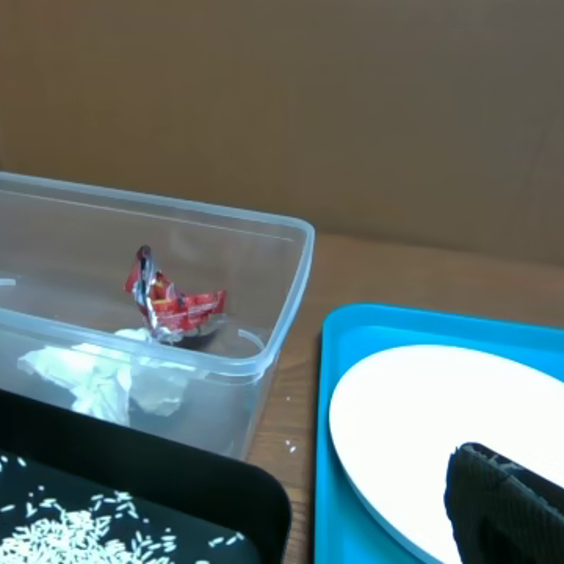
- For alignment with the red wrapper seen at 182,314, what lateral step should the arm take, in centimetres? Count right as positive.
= -1.6
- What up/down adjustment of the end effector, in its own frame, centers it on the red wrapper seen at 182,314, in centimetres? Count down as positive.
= 9.8
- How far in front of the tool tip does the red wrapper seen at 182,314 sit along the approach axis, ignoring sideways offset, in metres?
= 0.229
